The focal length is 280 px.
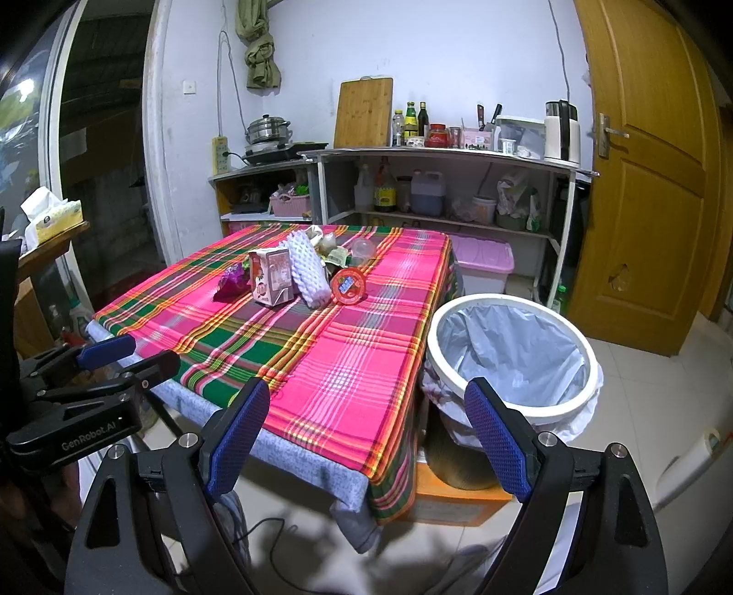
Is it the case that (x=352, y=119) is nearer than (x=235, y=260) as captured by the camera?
No

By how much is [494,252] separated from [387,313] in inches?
34.72

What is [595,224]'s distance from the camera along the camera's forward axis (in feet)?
2.638

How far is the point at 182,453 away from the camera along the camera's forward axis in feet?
0.203

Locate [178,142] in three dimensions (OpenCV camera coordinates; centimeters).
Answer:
(-98.5, -87.6, 105.2)

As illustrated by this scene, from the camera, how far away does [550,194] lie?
1052mm

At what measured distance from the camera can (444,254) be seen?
1.718 ft

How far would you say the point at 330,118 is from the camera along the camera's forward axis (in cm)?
137.2

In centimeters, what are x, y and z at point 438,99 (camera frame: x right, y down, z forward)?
(37.0, -105.2, 110.3)

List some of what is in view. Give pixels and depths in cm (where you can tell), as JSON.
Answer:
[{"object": "tissue box", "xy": [55, 215]}, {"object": "carton", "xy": [271, 276], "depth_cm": 34.2}, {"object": "pink storage box", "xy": [486, 266], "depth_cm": 93.2}, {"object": "grey liner", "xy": [513, 357], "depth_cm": 42.2}]

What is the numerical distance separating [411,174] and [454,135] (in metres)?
0.302

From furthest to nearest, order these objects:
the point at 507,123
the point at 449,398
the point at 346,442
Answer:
1. the point at 507,123
2. the point at 449,398
3. the point at 346,442

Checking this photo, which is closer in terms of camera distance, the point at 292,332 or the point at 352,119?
the point at 292,332

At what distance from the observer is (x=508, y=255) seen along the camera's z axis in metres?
1.008

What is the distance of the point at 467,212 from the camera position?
1.185 m

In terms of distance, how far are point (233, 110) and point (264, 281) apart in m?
1.632

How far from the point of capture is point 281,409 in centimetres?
21.7

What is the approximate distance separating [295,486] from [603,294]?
134.9 centimetres
